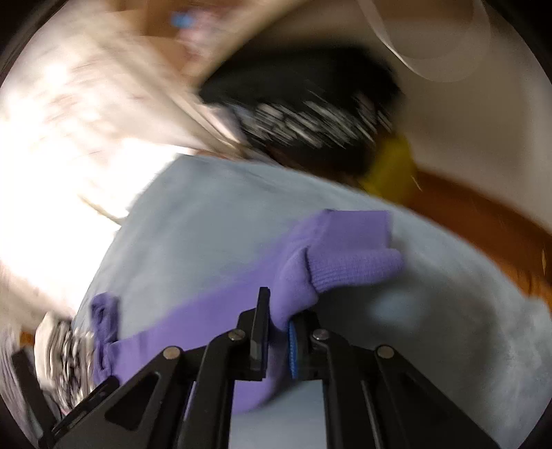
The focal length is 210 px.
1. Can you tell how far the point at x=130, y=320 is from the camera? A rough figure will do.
0.38 meters from the camera.
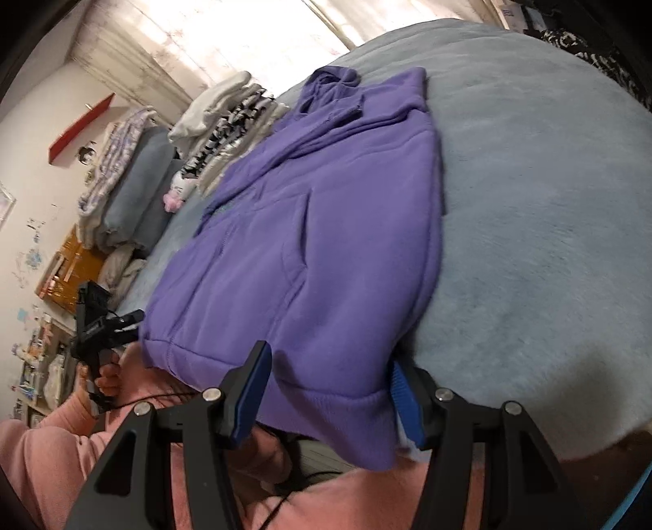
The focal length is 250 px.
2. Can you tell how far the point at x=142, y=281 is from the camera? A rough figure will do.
0.75 meters from the camera.
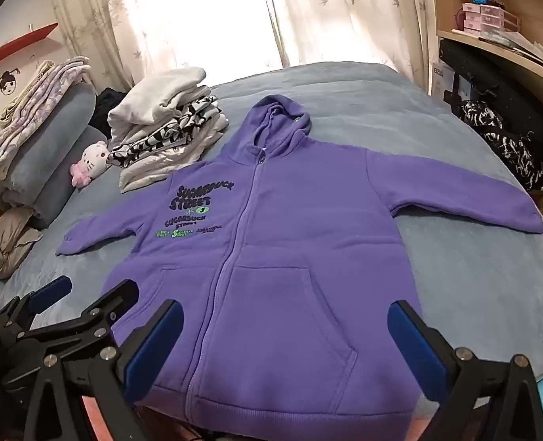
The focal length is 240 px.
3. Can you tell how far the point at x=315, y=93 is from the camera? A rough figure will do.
0.80 meters from the camera.
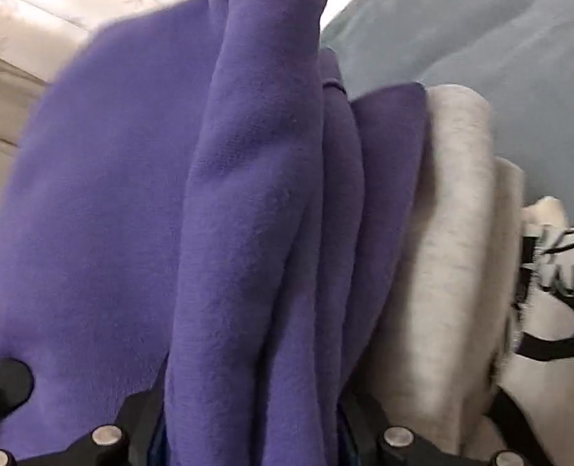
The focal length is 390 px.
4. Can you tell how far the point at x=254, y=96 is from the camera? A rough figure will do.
0.10 meters from the camera.
